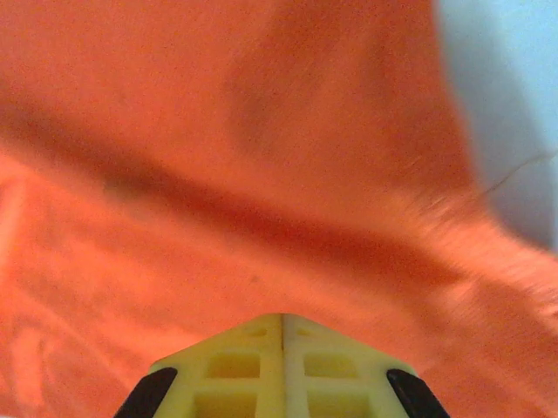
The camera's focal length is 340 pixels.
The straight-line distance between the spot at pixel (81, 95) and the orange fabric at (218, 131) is 7.1 cm.
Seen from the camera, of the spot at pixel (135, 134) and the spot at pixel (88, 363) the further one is the spot at pixel (88, 363).
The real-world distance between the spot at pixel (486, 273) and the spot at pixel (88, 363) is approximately 26.2 cm.
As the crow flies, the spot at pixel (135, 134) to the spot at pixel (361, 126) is 9.6 cm.
